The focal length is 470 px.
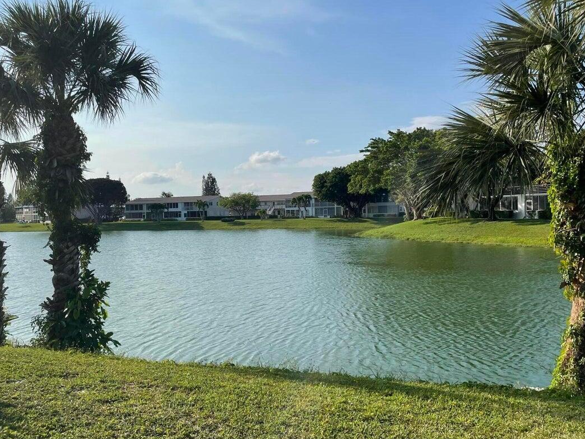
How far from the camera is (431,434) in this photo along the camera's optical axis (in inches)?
182

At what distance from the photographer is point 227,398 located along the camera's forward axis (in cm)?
554

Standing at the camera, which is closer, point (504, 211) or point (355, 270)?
point (355, 270)

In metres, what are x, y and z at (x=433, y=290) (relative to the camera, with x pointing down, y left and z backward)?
(2.74, -5.40, -18.67)

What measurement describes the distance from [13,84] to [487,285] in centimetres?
1772

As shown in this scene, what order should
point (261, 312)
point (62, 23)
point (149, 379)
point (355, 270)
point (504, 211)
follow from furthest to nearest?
point (504, 211) → point (355, 270) → point (261, 312) → point (62, 23) → point (149, 379)

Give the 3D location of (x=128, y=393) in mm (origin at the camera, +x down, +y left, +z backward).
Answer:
(2062, 1955, -5491)

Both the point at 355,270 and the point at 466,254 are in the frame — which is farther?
the point at 466,254

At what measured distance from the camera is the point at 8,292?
18144mm

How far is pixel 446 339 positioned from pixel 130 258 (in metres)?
25.4

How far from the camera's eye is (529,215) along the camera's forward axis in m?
48.2

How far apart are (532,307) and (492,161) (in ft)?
31.4

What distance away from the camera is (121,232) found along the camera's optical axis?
72.9 metres

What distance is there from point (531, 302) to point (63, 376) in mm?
14612

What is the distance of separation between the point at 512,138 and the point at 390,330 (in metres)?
7.10

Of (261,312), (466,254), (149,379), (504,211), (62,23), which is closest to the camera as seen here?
(149,379)

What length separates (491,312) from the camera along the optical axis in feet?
48.3

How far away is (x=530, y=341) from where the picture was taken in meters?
11.6

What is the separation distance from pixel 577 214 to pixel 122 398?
648cm

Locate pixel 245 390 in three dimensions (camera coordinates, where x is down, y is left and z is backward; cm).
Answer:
(218, 61, -600)

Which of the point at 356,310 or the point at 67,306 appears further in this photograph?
the point at 356,310

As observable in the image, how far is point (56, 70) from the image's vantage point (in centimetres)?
945

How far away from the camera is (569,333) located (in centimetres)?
714
